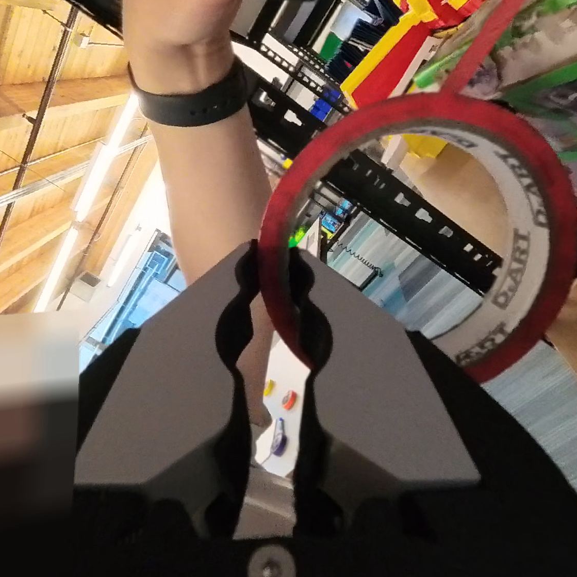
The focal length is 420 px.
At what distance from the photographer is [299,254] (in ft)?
0.403

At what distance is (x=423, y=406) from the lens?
77mm

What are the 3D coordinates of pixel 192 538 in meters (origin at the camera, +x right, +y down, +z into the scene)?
(-0.013, 0.033, 0.056)

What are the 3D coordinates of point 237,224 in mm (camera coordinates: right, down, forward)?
(-37, -47, 302)

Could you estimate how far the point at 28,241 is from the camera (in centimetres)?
460.7

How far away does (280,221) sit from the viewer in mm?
123

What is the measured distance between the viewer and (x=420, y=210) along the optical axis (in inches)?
15.46

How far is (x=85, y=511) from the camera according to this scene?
0.197ft

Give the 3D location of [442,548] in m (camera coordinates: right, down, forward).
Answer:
(0.019, 0.033, 0.054)

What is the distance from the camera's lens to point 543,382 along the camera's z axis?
1.820 metres

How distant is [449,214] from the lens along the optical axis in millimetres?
729

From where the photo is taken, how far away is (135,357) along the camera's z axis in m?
0.087
